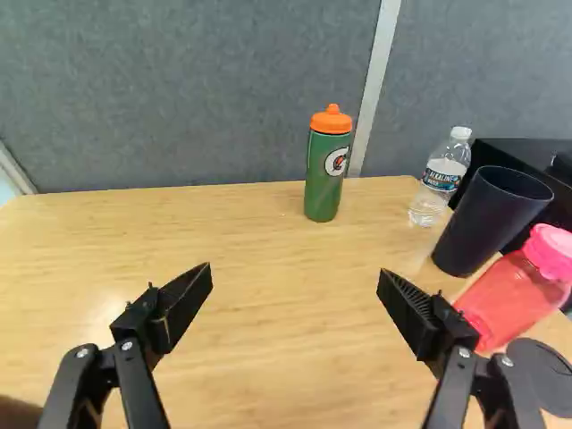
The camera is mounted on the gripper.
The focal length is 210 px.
For the green cylindrical bottle, the width is 7.3 centimeters.
The photo places the tan wooden table at a depth of 33.0 centimeters.
The overall length of the green cylindrical bottle works out to 22.0 centimeters.
Relative to the camera, the green cylindrical bottle sits at a depth of 40.4 centimeters.
